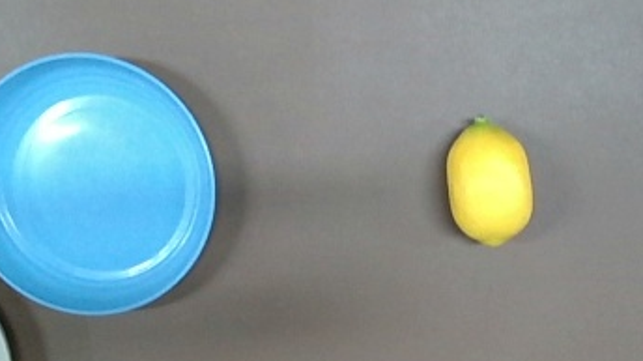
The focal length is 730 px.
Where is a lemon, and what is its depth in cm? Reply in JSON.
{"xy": [488, 182], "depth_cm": 49.6}
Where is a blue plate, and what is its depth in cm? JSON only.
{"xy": [86, 189], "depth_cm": 56.1}
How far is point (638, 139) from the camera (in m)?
0.55
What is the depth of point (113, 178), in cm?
55.9
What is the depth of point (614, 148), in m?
0.55
